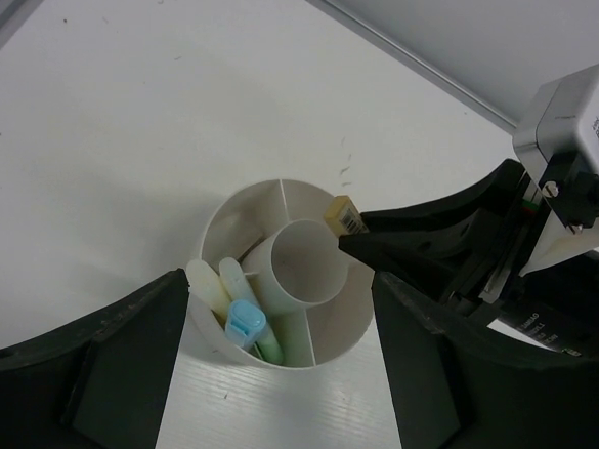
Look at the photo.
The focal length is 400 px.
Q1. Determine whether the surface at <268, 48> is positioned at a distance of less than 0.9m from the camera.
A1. Yes.

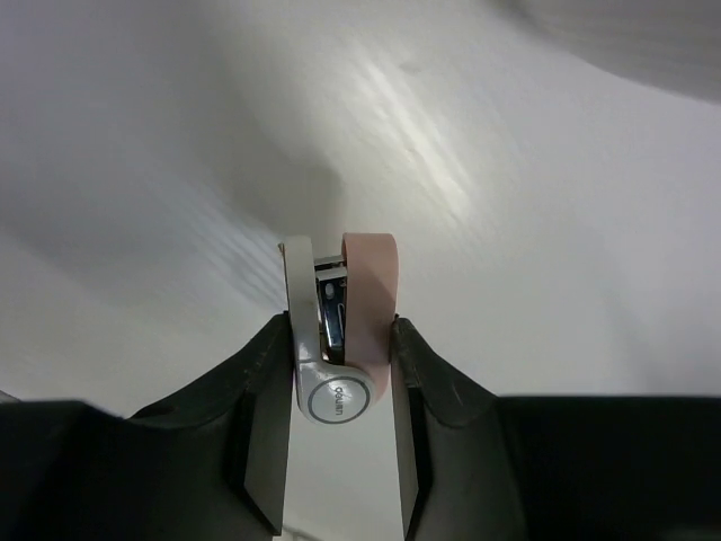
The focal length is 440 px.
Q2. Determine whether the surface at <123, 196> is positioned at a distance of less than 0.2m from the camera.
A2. Yes.

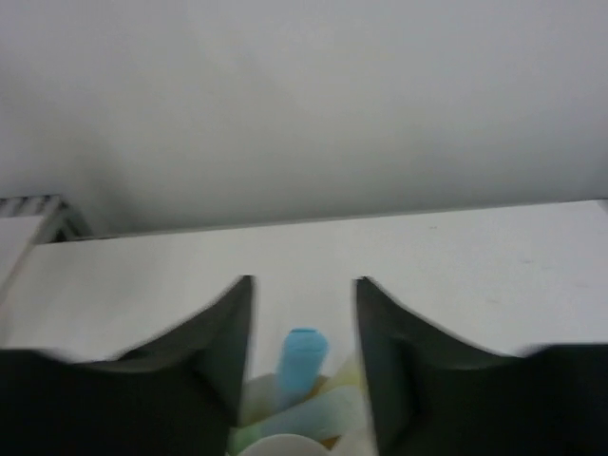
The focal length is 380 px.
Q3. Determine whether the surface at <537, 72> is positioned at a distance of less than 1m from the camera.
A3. Yes.

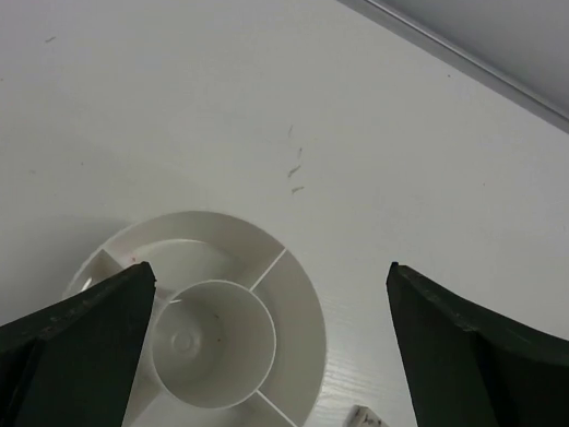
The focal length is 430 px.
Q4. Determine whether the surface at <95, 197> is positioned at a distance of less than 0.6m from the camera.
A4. Yes.

